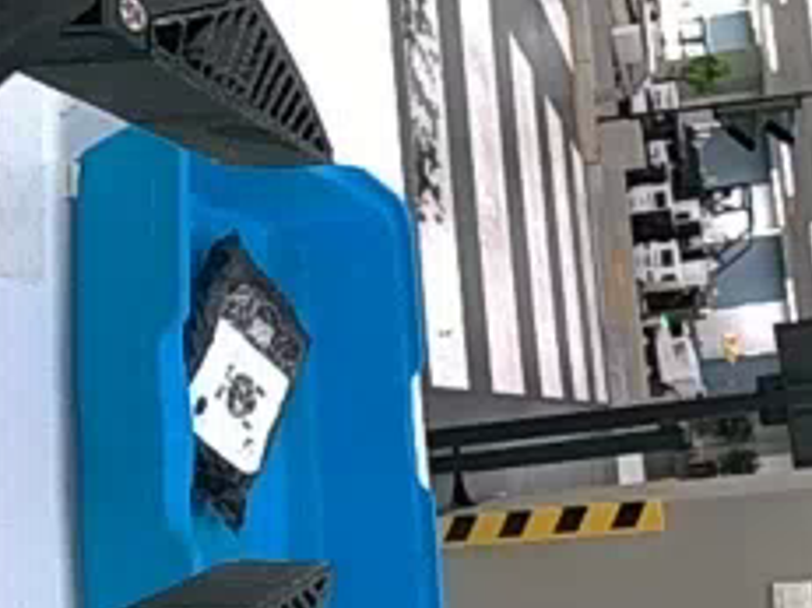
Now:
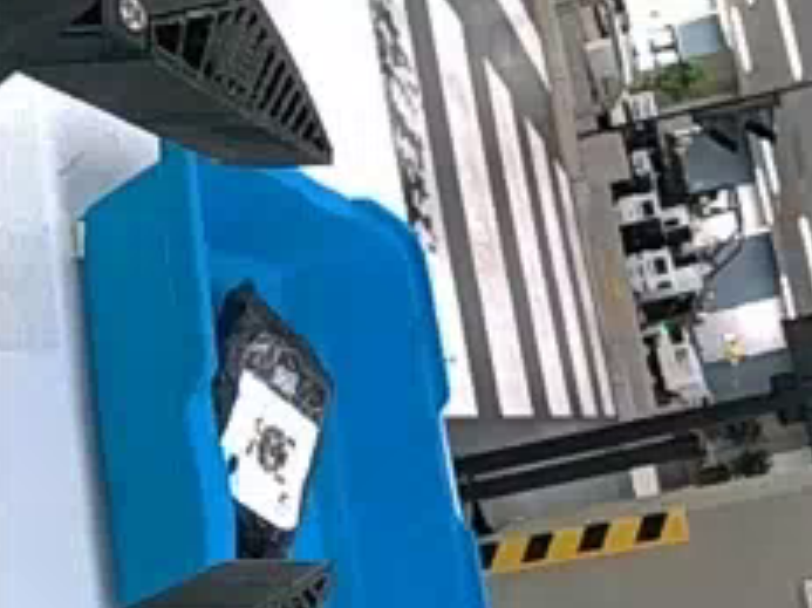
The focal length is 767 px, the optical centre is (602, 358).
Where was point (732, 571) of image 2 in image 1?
[704, 565]
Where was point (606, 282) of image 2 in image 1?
[611, 269]
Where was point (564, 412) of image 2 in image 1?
[556, 395]
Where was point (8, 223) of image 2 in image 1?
[7, 157]
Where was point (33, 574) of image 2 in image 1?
[1, 489]
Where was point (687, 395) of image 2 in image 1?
[681, 388]
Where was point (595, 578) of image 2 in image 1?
[567, 559]
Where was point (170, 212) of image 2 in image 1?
[159, 162]
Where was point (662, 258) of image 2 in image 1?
[670, 250]
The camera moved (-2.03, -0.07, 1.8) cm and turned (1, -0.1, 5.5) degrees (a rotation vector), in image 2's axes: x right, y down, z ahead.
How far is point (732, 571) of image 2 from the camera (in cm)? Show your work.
In image 1: (704, 565)
Lens distortion: small
Corrected for the turn = (704, 565) rotated by (-1, 0.1, -5.5) degrees = (726, 569)
Parallax in x = 726 - 732 = -6 px, too small to triangulate
Estimated depth ≈ 236.3 cm
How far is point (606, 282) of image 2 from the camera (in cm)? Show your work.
In image 1: (611, 269)
Lens distortion: small
Corrected for the turn = (611, 269) rotated by (-1, 0.1, -5.5) degrees = (604, 282)
Parallax in x = 604 - 606 = -2 px, too small to triangulate
Estimated depth ≈ 755.9 cm
